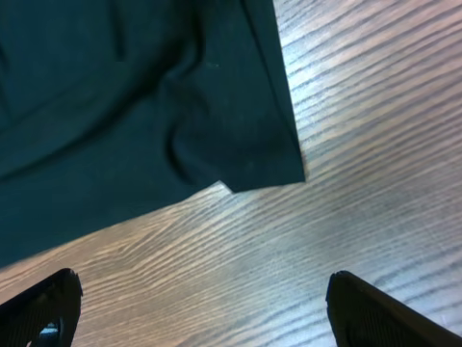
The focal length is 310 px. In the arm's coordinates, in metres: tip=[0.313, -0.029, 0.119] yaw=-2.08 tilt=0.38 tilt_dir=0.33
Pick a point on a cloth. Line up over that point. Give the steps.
Cloth: at (87, 106)
Spot straight below the gripper: (257, 190)
Offset right in the picture ≈ -0.138 m
Offset up in the picture ≈ 0.058 m
Picture right, in the arm's axes = (cos(yaw), sin(yaw)) = (cos(-2.08), sin(-2.08)) = (-0.487, -0.873)
Picture up, in the arm's axes = (-sin(yaw), cos(yaw)) = (0.873, -0.487)
Move = offset right * picture right + offset up * picture up = -0.138 * (-0.487, -0.873) + 0.058 * (0.873, -0.487) = (0.118, 0.092) m
Target = tip + move = (0.313, -0.029) + (0.118, 0.092) = (0.431, 0.063) m
Distance to move = sqrt(0.118^2 + 0.092^2) = 0.150 m
Lined up before the move (within 0.02 m)? 0.150 >= 0.02, so no
